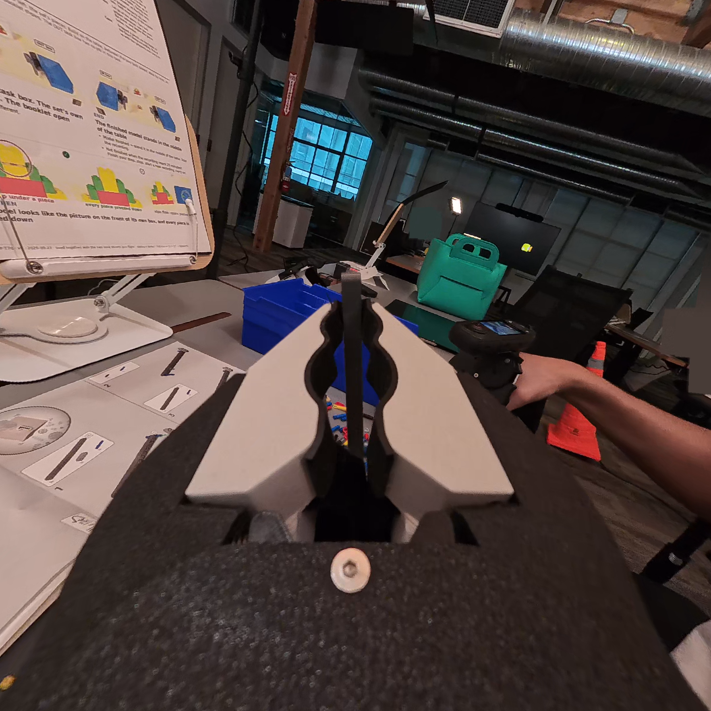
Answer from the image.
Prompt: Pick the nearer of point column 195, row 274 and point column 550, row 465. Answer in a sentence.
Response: Out of point column 195, row 274 and point column 550, row 465, closest to the camera is point column 550, row 465.

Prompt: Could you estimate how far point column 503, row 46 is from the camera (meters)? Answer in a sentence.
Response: Measured from the camera, point column 503, row 46 is 2.7 m away.

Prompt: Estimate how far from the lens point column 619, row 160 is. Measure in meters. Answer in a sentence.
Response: The z-distance from the camera to point column 619, row 160 is 4.8 m.

